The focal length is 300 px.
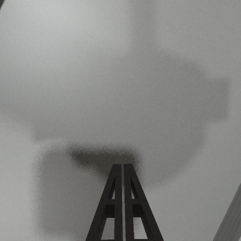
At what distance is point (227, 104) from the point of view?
189mm

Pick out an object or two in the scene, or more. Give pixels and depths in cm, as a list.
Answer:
- tray (115, 106): 17.6 cm

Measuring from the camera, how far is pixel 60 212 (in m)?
0.17

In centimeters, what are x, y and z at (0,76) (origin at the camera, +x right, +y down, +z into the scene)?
(-6.6, -2.4, 16.3)

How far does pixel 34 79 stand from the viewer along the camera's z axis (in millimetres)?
166

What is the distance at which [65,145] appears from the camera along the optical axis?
6.80 inches

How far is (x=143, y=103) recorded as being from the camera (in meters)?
0.18

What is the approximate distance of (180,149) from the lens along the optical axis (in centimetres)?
18.6

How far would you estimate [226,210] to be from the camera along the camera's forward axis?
195 millimetres

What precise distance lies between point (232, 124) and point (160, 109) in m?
0.05

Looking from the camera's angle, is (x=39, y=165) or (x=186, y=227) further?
(x=186, y=227)

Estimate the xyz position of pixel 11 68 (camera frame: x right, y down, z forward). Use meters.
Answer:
(-0.060, -0.029, 0.164)

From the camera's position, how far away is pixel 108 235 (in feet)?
0.60

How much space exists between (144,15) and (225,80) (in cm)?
6.5

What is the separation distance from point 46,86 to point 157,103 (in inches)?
2.63
